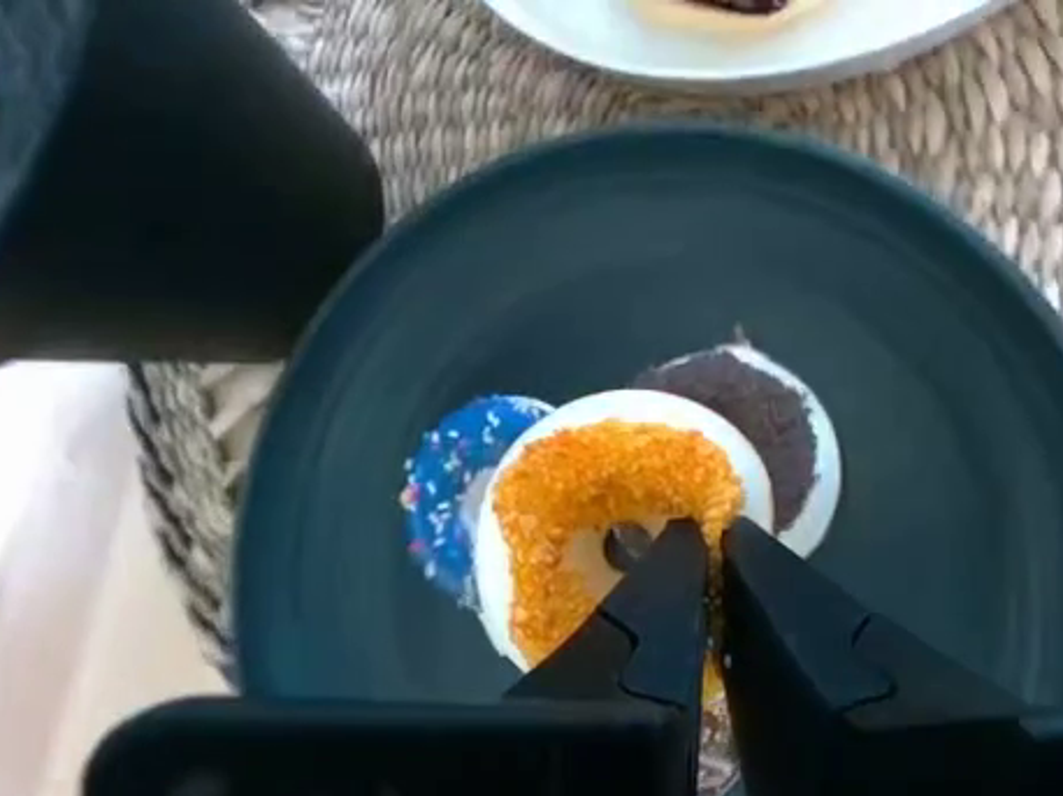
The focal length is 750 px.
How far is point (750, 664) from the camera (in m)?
0.08
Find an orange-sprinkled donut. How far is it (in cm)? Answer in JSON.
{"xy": [609, 516], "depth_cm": 11.1}
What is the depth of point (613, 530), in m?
0.11
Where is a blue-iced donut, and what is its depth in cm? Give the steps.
Location: (449, 483)
Edge pixels: (424, 577), (495, 395)
Size in the image = sqrt((495 - 424)^2 + (577 - 395)^2) = 195 px
True size: about 4.4 cm
Distance from the camera = focal length * true size / size in the image = 750 * 4.4 / 195 = 16.9 cm
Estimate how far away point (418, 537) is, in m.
0.17
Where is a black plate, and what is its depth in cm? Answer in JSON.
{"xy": [982, 534], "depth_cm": 14.3}
